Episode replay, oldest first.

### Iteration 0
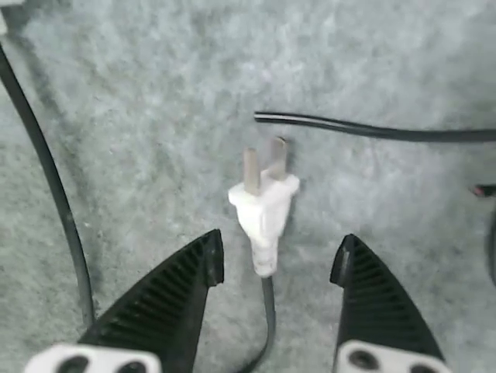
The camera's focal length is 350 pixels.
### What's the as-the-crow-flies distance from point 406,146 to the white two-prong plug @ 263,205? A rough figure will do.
About 5cm

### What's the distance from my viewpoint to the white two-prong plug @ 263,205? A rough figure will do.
About 13cm

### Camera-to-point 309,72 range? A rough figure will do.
About 11cm


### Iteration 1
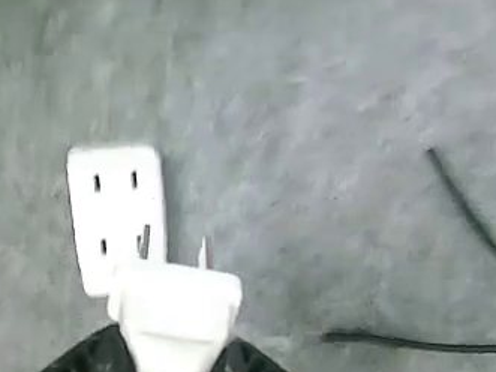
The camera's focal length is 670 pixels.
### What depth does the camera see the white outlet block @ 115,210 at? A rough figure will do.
About 22cm

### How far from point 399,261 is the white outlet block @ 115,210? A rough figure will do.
About 12cm

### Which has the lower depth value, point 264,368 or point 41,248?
Point 264,368

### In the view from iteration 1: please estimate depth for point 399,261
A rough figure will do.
About 27cm


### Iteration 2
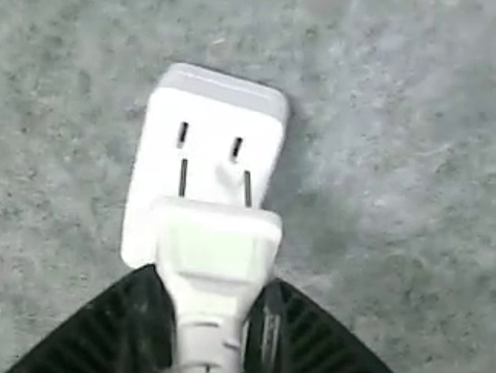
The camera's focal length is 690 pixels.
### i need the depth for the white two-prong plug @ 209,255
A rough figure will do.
About 12cm

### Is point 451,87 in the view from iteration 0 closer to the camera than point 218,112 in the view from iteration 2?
Yep

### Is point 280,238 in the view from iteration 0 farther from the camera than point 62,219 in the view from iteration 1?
Nope


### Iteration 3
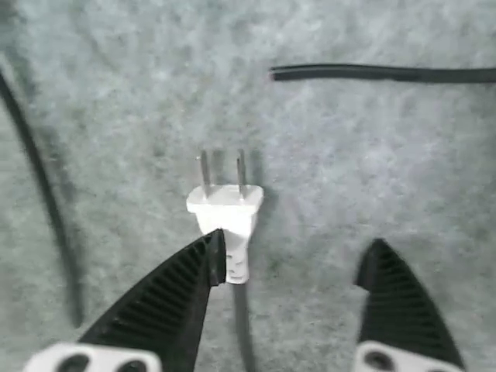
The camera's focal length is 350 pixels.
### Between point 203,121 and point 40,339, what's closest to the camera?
Point 203,121

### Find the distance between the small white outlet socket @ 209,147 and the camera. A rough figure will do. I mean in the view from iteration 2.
About 15cm


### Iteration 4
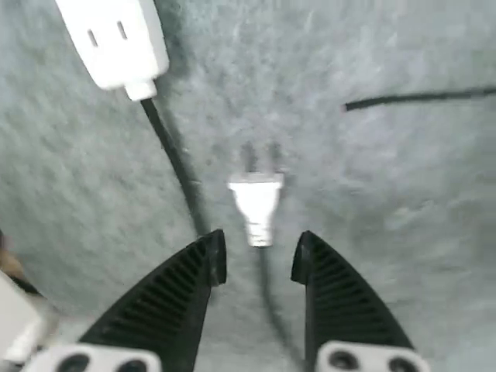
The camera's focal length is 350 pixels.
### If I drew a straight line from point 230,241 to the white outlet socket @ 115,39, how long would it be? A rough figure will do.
About 11cm

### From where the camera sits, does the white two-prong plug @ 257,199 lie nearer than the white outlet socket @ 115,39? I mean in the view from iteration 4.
Nope

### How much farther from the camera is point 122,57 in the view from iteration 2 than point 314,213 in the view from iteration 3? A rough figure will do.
4cm

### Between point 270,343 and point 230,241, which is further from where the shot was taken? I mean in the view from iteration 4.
Point 270,343

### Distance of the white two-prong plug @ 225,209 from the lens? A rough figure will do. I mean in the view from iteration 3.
About 11cm

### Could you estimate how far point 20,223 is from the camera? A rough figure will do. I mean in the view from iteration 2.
About 19cm

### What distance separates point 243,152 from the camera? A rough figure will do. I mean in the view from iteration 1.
About 24cm

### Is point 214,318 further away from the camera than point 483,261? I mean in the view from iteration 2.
Nope

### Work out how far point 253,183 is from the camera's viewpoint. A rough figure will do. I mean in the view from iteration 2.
About 15cm

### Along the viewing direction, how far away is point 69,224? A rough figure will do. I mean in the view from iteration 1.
About 23cm

